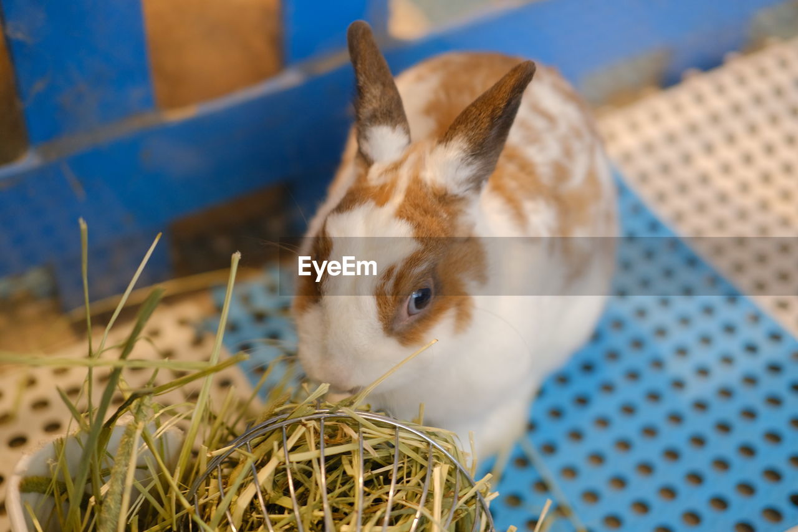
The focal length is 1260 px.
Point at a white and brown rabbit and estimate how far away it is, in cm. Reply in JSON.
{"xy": [437, 201], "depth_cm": 57.0}
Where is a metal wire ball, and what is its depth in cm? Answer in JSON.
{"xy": [369, 481], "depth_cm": 53.7}
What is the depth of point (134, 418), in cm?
50.7
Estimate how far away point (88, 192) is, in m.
0.70
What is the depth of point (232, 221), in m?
0.81
